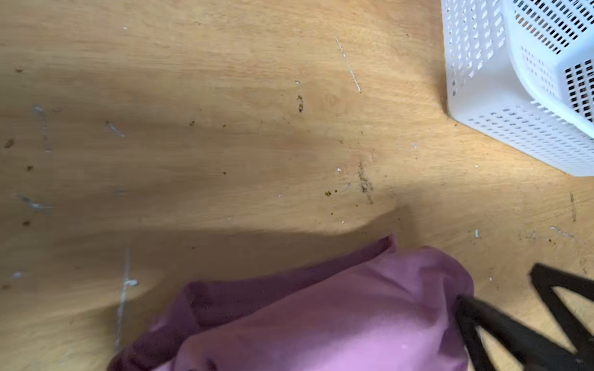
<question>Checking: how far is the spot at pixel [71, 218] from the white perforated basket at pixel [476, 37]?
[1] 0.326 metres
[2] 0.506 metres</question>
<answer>[1]</answer>
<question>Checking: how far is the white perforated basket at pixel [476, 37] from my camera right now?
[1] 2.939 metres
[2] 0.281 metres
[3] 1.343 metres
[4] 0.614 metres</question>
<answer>[2]</answer>
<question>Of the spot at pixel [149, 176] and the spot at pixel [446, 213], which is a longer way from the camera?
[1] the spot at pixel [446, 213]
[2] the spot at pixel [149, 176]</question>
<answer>[1]</answer>
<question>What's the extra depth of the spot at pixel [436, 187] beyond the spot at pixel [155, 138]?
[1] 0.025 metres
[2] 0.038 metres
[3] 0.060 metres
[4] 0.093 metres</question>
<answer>[4]</answer>
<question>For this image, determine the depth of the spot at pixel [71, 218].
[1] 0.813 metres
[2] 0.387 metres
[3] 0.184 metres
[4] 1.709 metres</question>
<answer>[3]</answer>
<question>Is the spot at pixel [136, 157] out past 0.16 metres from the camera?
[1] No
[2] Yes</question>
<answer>[2]</answer>
